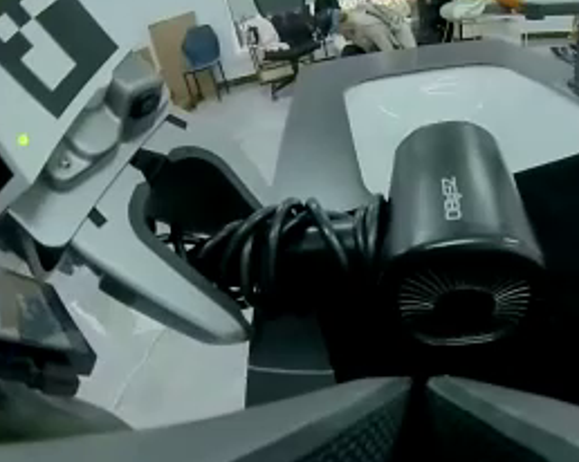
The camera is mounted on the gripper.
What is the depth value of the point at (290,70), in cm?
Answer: 360.3 cm
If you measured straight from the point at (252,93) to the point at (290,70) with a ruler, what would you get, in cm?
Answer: 48.9 cm
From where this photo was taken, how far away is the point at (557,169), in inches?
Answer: 7.9 in
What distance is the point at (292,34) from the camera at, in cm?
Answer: 308.3 cm
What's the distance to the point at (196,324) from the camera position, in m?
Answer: 0.168 m
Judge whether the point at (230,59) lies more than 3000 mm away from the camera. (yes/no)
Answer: Yes
